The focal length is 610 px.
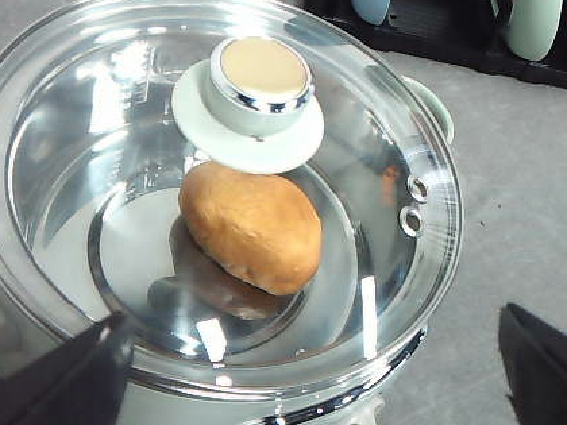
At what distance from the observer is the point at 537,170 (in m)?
0.576

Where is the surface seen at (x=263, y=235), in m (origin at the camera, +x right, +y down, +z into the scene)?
(-0.011, 0.012, 0.337)

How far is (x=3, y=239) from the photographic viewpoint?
25.9 cm

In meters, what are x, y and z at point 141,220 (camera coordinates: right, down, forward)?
(-0.089, 0.005, 0.392)

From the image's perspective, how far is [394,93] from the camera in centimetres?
36.7

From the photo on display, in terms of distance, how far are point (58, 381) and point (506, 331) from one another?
0.081 m

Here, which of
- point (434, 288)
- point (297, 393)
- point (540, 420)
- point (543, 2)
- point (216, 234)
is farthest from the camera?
point (543, 2)

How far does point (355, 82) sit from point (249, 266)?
0.132 meters

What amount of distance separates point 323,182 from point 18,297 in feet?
0.750

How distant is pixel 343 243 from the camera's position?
16.10 inches

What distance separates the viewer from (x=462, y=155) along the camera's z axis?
22.03 inches

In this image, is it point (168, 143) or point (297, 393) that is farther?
point (168, 143)

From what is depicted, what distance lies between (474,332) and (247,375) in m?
0.262

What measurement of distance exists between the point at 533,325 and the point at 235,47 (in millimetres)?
192

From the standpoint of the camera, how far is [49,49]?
317 millimetres

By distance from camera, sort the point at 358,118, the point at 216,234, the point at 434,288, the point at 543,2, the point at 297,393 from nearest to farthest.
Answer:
the point at 297,393 < the point at 434,288 < the point at 216,234 < the point at 358,118 < the point at 543,2

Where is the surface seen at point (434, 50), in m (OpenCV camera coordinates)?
(0.156, -0.168, 0.620)

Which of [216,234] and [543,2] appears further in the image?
[543,2]

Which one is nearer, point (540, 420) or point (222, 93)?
point (540, 420)

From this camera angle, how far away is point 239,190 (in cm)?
34.1

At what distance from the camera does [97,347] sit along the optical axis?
0.364 ft

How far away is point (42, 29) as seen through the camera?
0.315m

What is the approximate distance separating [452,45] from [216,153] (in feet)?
1.415
